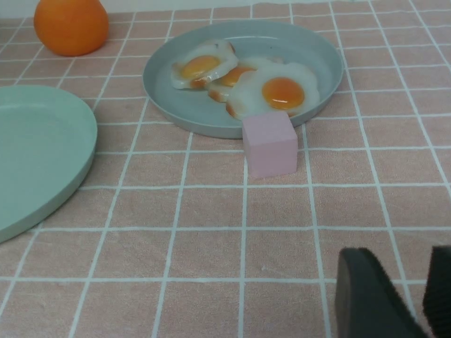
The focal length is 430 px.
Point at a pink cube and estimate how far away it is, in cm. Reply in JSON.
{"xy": [269, 136], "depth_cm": 30.1}
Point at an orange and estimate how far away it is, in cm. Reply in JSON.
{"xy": [71, 20], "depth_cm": 43.3}
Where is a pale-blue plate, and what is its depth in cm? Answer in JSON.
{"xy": [8, 136], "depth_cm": 37.6}
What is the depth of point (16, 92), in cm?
40.6
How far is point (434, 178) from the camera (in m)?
0.307
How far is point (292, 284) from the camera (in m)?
0.255
